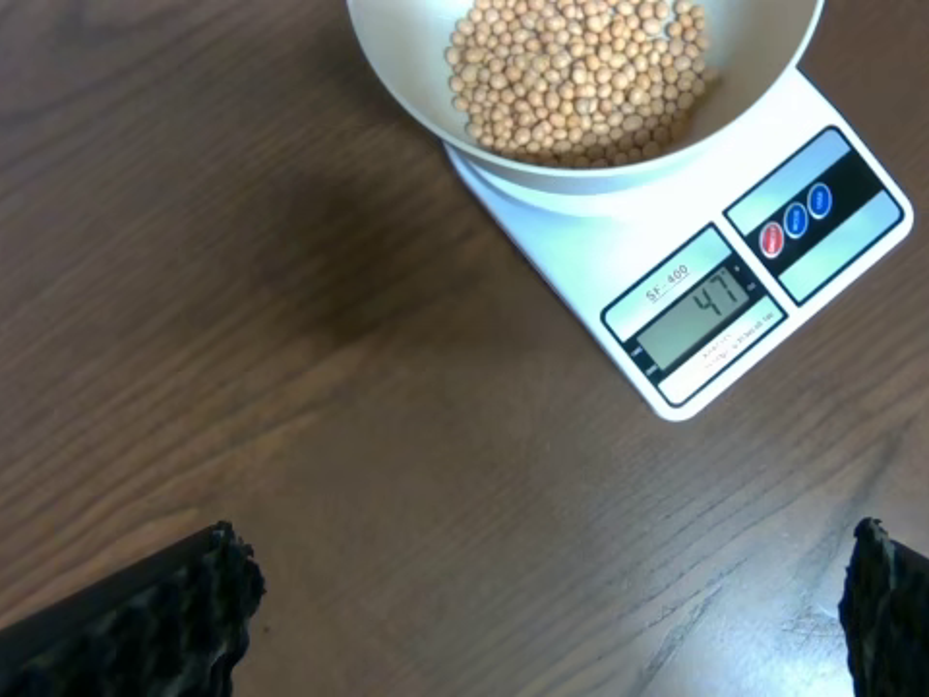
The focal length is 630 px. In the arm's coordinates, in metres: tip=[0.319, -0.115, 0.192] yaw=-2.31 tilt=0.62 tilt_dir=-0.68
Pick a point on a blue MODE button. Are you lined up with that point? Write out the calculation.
Blue MODE button: at (817, 194)
Where the gripper would land if it went straight down: (573, 490)
Offset right in the picture ≈ 0.112 m
Offset up in the picture ≈ 0.135 m
Picture right, in the arm's axes = (cos(yaw), sin(yaw)) = (cos(-2.31), sin(-2.31)) = (-0.674, -0.739)
Picture up, in the arm's axes = (-sin(yaw), cos(yaw)) = (0.739, -0.674)
Move = offset right × picture right + offset up × picture up = 0.112 × (-0.674, -0.739) + 0.135 × (0.739, -0.674) = (0.024, -0.174) m
Target = tip + move = (0.319, -0.115) + (0.024, -0.174) = (0.343, -0.289) m
Length of the move = √(0.024² + (-0.174)²) = 0.176 m
Lined up (within 0.02 m)? 0.176 ≥ 0.02, so no
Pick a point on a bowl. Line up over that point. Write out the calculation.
Bowl: at (746, 49)
Where the gripper would land if it went straight down: (573, 490)
Offset right in the picture ≈ 0.068 m
Offset up in the picture ≈ 0.173 m
Picture right, in the arm's axes = (cos(yaw), sin(yaw)) = (cos(-2.31), sin(-2.31)) = (-0.674, -0.739)
Picture up, in the arm's axes = (-sin(yaw), cos(yaw)) = (0.739, -0.674)
Move = offset right × picture right + offset up × picture up = 0.068 × (-0.674, -0.739) + 0.173 × (0.739, -0.674) = (0.082, -0.167) m
Target = tip + move = (0.319, -0.115) + (0.082, -0.167) = (0.401, -0.282) m
Length of the move = √(0.082² + (-0.167)²) = 0.186 m
Lined up to begin with (within 0.02 m)? 0.186 ≥ 0.02, so no
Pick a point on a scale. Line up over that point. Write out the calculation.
Scale: at (693, 262)
Where the gripper would land if it went straight down: (573, 490)
Offset right in the picture ≈ 0.055 m
Offset up in the picture ≈ 0.103 m
Picture right, in the arm's axes = (cos(yaw), sin(yaw)) = (cos(-2.31), sin(-2.31)) = (-0.674, -0.739)
Picture up, in the arm's axes = (-sin(yaw), cos(yaw)) = (0.739, -0.674)
Move = offset right × picture right + offset up × picture up = 0.055 × (-0.674, -0.739) + 0.103 × (0.739, -0.674) = (0.039, -0.110) m
Target = tip + move = (0.319, -0.115) + (0.039, -0.110) = (0.358, -0.225) m
Length of the move = √(0.039² + (-0.110)²) = 0.117 m
Lined up to begin with (within 0.02 m)? 0.117 ≥ 0.02, so no
